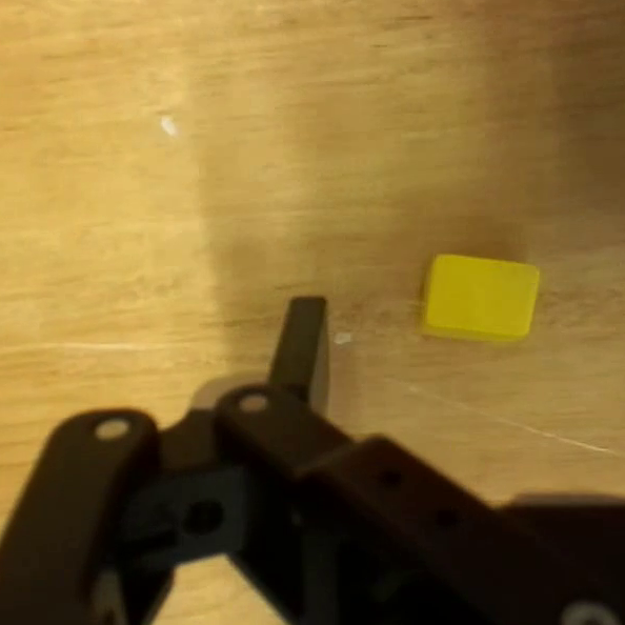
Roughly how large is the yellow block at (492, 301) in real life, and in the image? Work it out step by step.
Actual size: about 2.8 cm
Edge pixels: (426, 293), (534, 306)
Size in the image = sqrt((534 - 426)^2 + (306 - 293)^2) = 109 px
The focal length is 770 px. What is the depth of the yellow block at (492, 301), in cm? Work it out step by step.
Distance from the camera = focal length * actual size / size in the image = 770 * 2.8 / 109 = 19.8 cm
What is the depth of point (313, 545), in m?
0.096
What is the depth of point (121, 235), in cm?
21.5
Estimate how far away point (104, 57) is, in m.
0.200
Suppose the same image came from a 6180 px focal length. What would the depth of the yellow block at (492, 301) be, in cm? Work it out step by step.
Distance from the camera = focal length * actual size / size in the image = 6180 * 2.8 / 109 = 158.8 cm
